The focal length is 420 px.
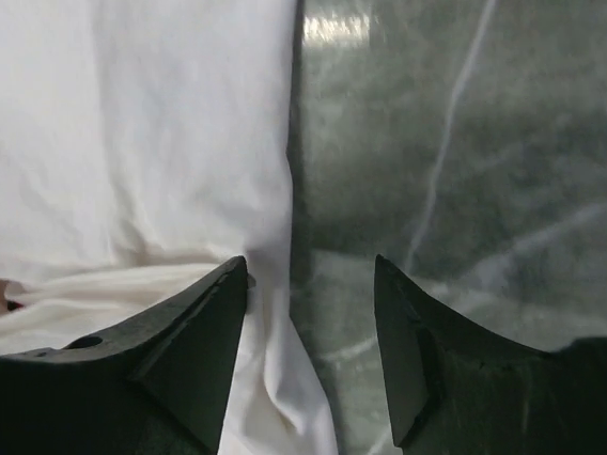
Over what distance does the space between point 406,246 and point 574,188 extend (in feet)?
0.18

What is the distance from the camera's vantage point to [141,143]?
0.493 ft

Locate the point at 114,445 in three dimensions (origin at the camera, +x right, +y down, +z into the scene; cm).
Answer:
(-2.8, 3.3, 6.5)

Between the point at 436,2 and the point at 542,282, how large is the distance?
9.5 cm

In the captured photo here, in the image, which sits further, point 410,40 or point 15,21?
point 15,21

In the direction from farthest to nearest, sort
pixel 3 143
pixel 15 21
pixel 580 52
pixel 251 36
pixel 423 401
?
1. pixel 3 143
2. pixel 15 21
3. pixel 251 36
4. pixel 580 52
5. pixel 423 401

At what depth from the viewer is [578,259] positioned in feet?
0.42

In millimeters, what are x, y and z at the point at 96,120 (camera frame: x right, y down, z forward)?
(-74, -39, 152)

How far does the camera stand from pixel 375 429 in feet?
0.63

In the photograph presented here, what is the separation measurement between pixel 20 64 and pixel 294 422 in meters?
0.18

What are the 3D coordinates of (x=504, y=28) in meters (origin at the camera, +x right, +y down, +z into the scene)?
(0.055, -0.054, 0.109)

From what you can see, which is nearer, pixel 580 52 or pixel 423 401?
pixel 423 401

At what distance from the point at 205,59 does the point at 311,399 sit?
0.14m

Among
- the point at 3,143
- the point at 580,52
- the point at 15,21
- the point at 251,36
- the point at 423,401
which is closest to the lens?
the point at 423,401

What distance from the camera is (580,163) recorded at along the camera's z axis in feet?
0.38

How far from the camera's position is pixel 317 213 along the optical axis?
0.15m

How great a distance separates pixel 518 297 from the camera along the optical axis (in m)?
0.14

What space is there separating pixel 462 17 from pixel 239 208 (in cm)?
9.2

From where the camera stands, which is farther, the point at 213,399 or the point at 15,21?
the point at 15,21

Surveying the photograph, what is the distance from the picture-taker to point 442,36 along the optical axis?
11.5 cm

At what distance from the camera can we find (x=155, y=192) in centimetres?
15.7

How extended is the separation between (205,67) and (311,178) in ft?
0.17

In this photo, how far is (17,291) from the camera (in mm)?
201
